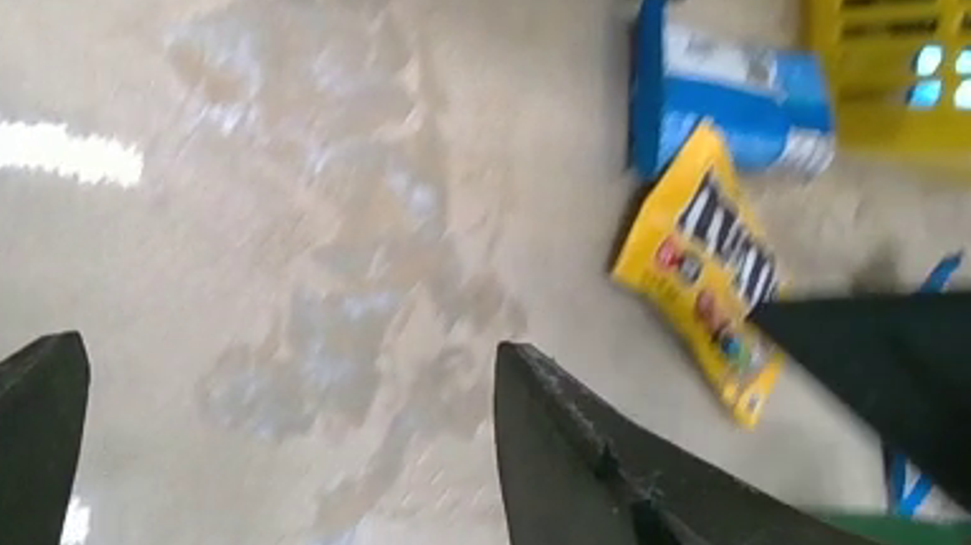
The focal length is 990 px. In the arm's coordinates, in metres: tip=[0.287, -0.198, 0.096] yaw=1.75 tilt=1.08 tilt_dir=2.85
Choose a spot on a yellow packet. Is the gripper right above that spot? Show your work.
Yellow packet: pixel (697, 261)
Where the gripper would land: (47, 332)
Offset right in the image ~ 0.238 m
Offset up in the image ~ 0.017 m
Image right, in the arm's axes = (cos(yaw), sin(yaw)) = (cos(1.75), sin(1.75)) = (-0.178, 0.984)
Image up, in the arm's axes = (-sin(yaw), cos(yaw)) = (-0.984, -0.178)
Move = offset right * image right + offset up * image up = 0.238 * (-0.178, 0.984) + 0.017 * (-0.984, -0.178) = (-0.059, 0.231) m
Goal = tip + move = (0.287, -0.198) + (-0.059, 0.231) = (0.228, 0.033) m
Distance to move = sqrt((-0.059)**2 + 0.231**2) = 0.238 m
Lined up (within 0.02 m)? 0.238 >= 0.02, so no
